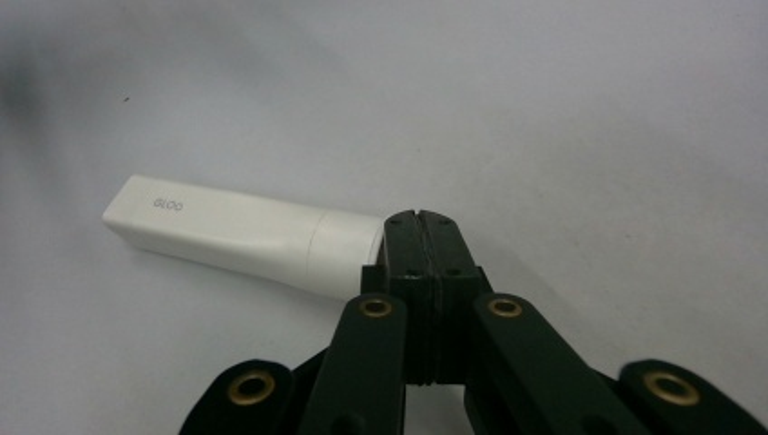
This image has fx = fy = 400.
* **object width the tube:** 2.3 cm.
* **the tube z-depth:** 11.0 cm.
